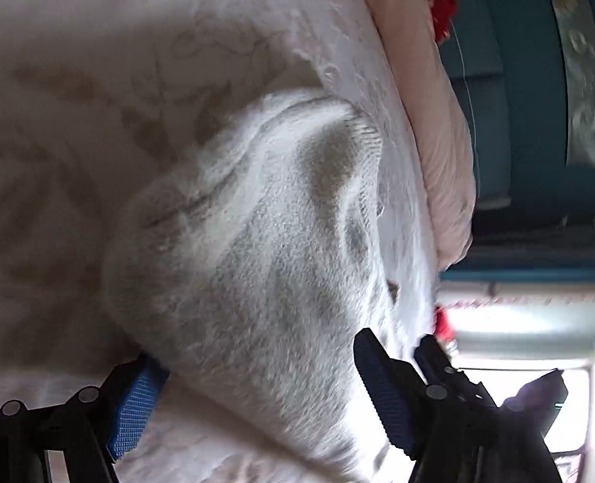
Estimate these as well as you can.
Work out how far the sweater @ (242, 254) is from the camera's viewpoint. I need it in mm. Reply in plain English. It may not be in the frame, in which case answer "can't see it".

It's about 104 mm away.

